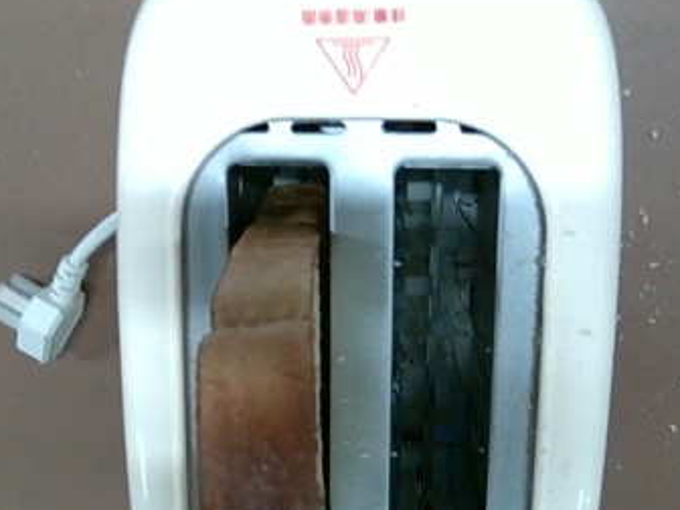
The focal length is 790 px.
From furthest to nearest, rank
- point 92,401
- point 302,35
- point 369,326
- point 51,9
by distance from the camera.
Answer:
point 92,401
point 51,9
point 369,326
point 302,35

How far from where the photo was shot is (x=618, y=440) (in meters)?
0.366

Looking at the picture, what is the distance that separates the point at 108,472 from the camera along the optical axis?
384mm

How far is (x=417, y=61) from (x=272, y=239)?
0.178 feet

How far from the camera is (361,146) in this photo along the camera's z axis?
7.52 inches

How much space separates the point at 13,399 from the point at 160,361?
0.218 m

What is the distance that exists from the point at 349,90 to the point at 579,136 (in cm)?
5.5

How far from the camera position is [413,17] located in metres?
0.180

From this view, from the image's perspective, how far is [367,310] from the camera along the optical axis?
0.659 ft

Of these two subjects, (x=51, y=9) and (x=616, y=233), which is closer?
(x=616, y=233)

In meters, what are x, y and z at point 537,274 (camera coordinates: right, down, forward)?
(0.048, 0.005, 0.193)

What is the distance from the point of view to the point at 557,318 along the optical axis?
192 mm

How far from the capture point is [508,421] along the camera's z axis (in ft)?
0.660

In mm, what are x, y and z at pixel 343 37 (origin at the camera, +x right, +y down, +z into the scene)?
(1, -51, 181)

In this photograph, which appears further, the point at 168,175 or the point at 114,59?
the point at 114,59

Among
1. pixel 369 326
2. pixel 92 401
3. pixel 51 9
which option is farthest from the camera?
pixel 92 401

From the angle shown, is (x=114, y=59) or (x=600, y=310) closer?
(x=600, y=310)

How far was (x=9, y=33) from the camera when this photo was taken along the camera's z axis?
34.6cm

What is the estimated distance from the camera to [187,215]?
0.195 m

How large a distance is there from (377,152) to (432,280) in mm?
38

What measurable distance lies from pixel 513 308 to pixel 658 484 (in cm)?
22.3

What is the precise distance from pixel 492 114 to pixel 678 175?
0.192m

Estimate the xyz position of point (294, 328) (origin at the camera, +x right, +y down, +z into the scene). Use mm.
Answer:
(-9, 14, 151)
